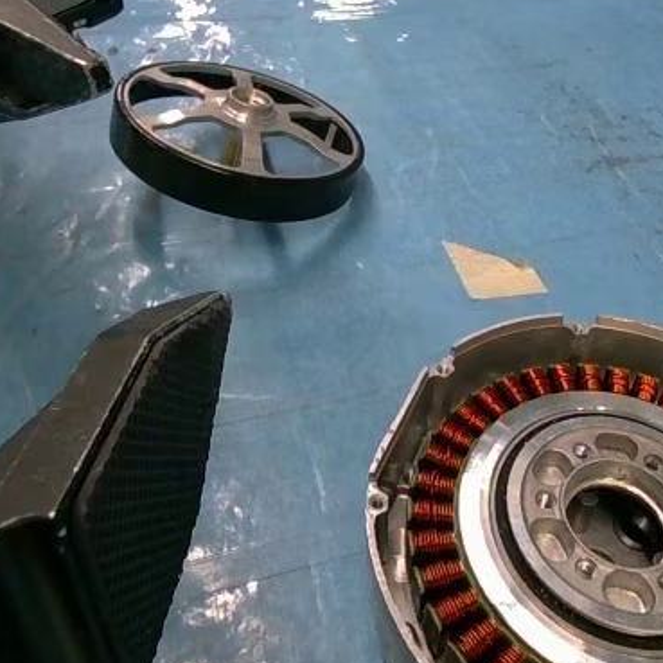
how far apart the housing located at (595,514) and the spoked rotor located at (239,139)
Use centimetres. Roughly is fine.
Best guess: 15cm.

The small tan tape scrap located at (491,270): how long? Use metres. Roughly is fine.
Around 0.03m long.

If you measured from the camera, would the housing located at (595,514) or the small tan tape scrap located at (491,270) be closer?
The housing is nearer the lens.

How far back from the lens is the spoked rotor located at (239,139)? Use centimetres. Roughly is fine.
23cm or so.

